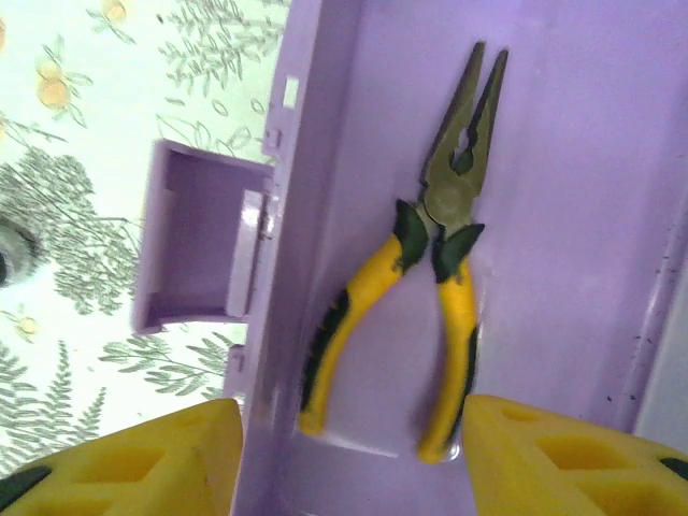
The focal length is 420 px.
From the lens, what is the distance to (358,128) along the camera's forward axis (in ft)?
0.540

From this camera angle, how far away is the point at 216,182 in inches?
4.31

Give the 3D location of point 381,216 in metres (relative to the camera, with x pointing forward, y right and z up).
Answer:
(0.168, 0.014, 0.016)

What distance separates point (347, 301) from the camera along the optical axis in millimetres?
166

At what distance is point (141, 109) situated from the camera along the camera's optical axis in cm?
17.3

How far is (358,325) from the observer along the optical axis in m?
0.174

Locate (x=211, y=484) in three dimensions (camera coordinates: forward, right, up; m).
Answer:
(0.075, -0.025, -0.041)

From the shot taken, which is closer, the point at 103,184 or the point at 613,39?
the point at 613,39

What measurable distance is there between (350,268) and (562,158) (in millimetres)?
94

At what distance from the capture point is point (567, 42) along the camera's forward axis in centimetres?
15.8

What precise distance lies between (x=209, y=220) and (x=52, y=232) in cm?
11.8

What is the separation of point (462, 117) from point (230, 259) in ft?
0.329

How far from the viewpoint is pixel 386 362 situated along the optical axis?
17.5 cm

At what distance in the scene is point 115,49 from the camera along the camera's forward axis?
17.0cm

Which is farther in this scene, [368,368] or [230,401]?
[368,368]

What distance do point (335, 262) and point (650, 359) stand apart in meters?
0.135

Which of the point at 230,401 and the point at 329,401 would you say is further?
the point at 329,401

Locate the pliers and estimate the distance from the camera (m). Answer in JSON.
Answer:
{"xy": [446, 270], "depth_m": 0.159}
